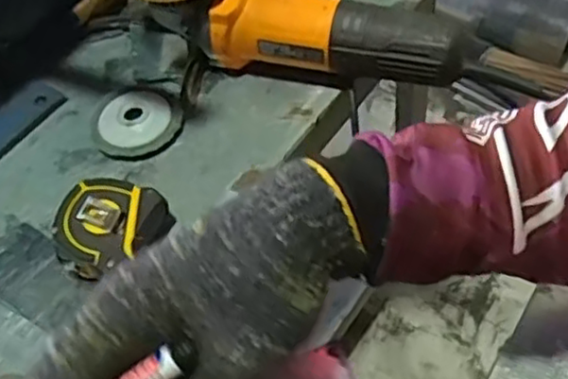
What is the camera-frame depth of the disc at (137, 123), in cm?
57.9
